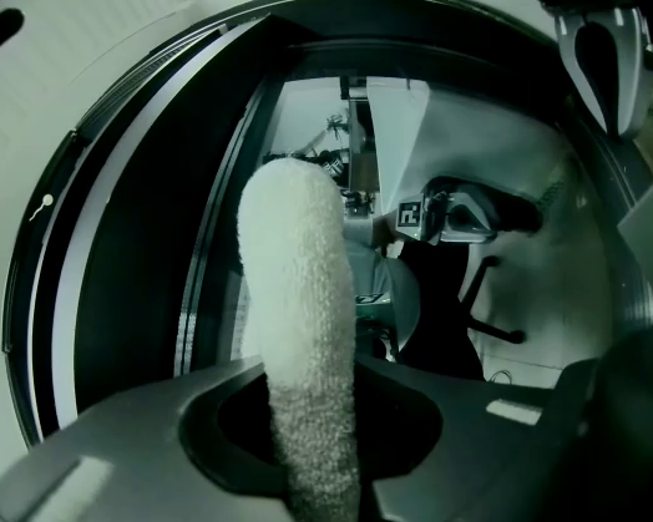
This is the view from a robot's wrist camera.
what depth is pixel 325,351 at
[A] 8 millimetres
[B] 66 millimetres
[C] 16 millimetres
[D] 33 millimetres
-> [B]
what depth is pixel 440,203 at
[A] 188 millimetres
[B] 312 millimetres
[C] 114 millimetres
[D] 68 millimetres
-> [B]
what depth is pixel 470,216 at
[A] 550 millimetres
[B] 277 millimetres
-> [B]
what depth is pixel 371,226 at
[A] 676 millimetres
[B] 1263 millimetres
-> [A]
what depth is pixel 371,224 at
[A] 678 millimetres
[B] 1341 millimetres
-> [A]
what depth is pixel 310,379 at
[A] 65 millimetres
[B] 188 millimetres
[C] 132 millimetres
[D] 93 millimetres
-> [A]
